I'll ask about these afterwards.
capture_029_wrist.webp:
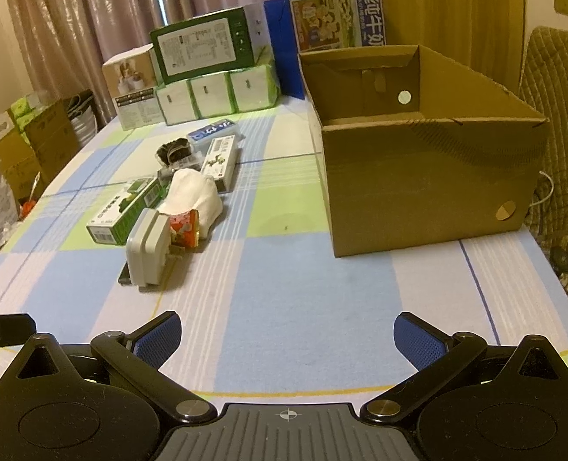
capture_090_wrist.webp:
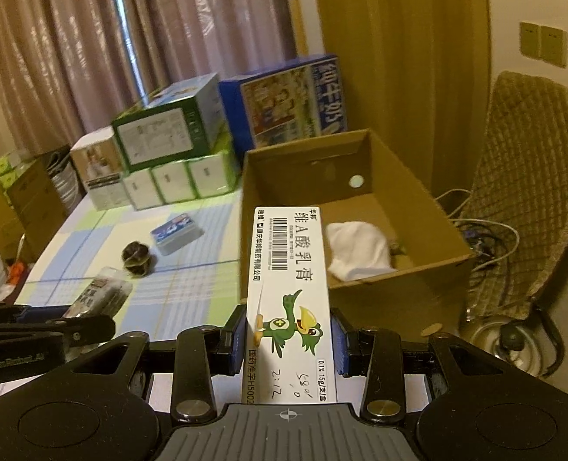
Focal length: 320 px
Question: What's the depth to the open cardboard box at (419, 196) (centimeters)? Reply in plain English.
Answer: Approximately 37.0 centimetres.

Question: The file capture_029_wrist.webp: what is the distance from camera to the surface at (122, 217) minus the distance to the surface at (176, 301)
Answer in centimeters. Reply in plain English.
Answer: The surface at (122, 217) is farther by 8.2 centimetres.

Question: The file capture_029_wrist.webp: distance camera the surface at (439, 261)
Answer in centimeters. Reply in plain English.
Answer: Around 28.3 centimetres.

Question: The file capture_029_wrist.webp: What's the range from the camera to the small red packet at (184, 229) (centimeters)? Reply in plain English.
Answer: Its depth is about 33.9 centimetres.

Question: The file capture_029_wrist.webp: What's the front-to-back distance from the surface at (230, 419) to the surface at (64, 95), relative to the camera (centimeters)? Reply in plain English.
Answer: Just about 154.0 centimetres.

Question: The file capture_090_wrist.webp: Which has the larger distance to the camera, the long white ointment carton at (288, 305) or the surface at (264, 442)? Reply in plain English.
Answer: The long white ointment carton at (288, 305) is deeper.

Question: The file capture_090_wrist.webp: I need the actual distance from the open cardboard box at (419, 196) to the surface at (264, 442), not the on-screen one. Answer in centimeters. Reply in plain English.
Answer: Looks like 37.1 centimetres.

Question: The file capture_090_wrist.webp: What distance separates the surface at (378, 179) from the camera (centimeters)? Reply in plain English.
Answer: About 53.9 centimetres from the camera.

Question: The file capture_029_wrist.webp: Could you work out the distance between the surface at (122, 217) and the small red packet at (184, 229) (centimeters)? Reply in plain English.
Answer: My estimate is 11.0 centimetres.

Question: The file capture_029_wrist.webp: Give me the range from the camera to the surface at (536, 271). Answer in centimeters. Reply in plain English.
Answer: Close to 24.6 centimetres.

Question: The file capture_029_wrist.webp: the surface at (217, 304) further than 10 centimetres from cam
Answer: Yes

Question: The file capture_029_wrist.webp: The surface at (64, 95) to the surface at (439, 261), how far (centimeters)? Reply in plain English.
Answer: roughly 221.2 centimetres

